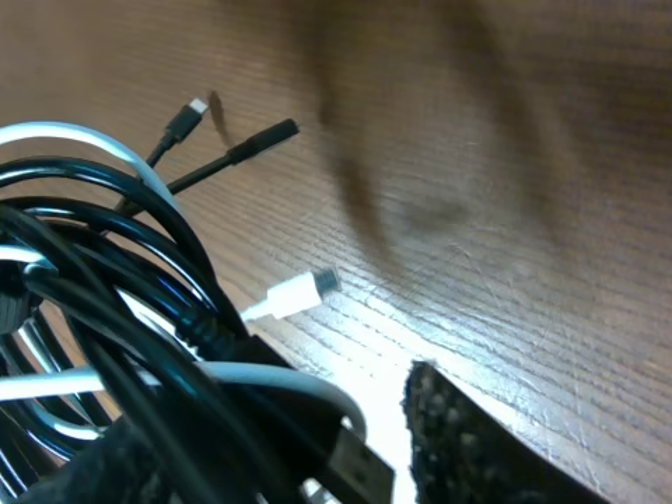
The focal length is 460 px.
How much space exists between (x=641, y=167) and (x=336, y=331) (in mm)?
126

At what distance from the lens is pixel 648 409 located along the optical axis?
6.14 inches

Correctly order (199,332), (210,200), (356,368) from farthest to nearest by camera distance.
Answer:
(210,200) → (356,368) → (199,332)

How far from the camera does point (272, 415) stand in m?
0.08

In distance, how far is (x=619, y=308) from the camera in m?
0.16

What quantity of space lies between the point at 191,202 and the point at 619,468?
0.21m

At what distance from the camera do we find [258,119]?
8.48 inches

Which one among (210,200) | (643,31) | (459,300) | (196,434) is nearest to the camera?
(196,434)

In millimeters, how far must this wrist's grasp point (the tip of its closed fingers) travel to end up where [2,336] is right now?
70

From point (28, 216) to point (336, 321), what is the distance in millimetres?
140

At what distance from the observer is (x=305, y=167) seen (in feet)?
0.68

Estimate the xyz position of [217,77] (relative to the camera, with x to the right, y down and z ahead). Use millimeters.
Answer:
(-60, -88, 224)

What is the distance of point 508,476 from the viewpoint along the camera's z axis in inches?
2.46

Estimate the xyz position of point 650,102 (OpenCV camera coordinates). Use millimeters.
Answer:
(95, -45, 148)

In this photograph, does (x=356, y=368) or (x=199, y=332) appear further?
(x=356, y=368)

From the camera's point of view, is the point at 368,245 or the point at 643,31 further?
the point at 368,245

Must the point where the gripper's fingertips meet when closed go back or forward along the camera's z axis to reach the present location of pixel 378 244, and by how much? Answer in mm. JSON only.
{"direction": "forward", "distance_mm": 99}

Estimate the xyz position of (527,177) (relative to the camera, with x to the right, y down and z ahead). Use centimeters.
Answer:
(6.6, -2.6, 16.5)

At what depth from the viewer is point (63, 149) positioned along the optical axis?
0.29 metres

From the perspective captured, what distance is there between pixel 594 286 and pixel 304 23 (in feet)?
0.51

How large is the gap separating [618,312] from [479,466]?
112mm

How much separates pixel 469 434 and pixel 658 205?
11.6cm

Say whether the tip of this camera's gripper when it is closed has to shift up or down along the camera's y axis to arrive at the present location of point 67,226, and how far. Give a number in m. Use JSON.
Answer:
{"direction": "up", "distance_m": 0.040}

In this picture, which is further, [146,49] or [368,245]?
[146,49]

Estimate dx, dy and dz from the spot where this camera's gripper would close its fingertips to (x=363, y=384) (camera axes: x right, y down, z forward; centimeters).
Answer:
(2.2, 2.4, 10.9)

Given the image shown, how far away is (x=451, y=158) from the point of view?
6.94 inches

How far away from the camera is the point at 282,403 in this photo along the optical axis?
84mm
